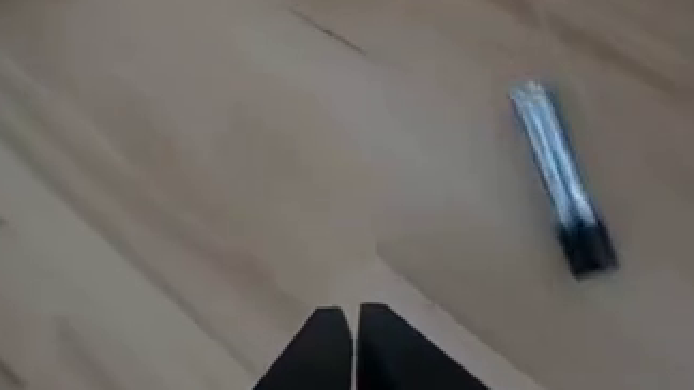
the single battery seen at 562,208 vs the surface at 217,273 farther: The surface at 217,273
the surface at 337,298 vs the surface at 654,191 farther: The surface at 337,298
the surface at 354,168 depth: 18 cm
